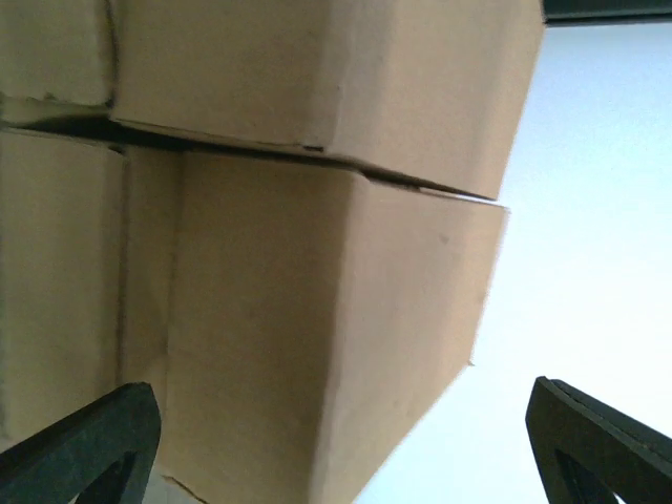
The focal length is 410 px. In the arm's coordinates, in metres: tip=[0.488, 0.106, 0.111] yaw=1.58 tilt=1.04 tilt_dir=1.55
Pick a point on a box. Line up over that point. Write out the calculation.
Box: at (397, 88)
Where the gripper would land: (342, 405)
Error right in the image: about 0.020 m
Error up in the image: about 0.067 m
Image right, in the arm's axes = (cos(yaw), sin(yaw)) = (cos(1.58), sin(1.58)) = (-0.009, 1.000)
Image up, in the arm's axes = (-sin(yaw), cos(yaw)) = (-1.000, -0.009)
Move = error right * image right + error up * image up = 0.020 * (-0.009, 1.000) + 0.067 * (-1.000, -0.009) = (-0.067, 0.019) m
Goal = tip + move = (0.488, 0.106) + (-0.067, 0.019) = (0.421, 0.125) m
Distance to move = sqrt((-0.067)^2 + 0.019^2) = 0.070 m
Already lined up (within 0.02 m)? 0.070 >= 0.02, so no
